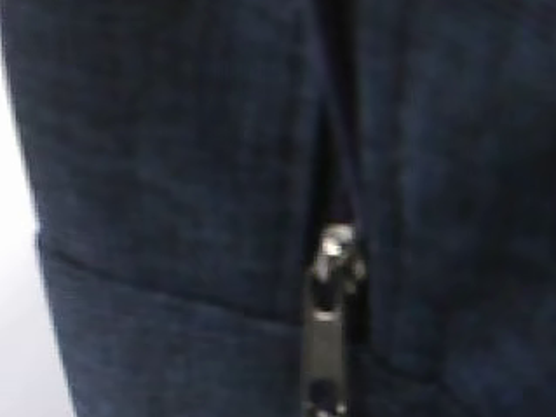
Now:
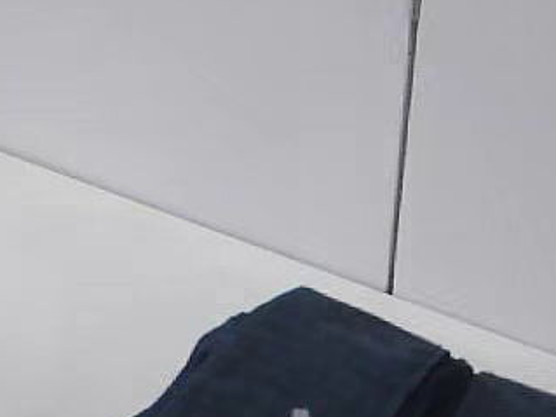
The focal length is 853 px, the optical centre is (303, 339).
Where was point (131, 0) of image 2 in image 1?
out of view
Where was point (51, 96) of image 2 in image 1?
out of view
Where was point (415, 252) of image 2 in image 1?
out of view
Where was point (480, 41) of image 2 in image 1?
out of view
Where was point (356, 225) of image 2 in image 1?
out of view
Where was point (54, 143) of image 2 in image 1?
out of view
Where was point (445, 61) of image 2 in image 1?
out of view
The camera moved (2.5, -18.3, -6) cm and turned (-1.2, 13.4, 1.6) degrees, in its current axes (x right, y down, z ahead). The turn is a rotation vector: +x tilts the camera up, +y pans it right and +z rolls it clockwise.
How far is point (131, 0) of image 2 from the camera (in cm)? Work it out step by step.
Match in image 1: out of view, so can't triangulate
Depth ≈ 45.9 cm
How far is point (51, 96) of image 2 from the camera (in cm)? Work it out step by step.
Match in image 1: out of view, so can't triangulate
Depth ≈ 54.5 cm
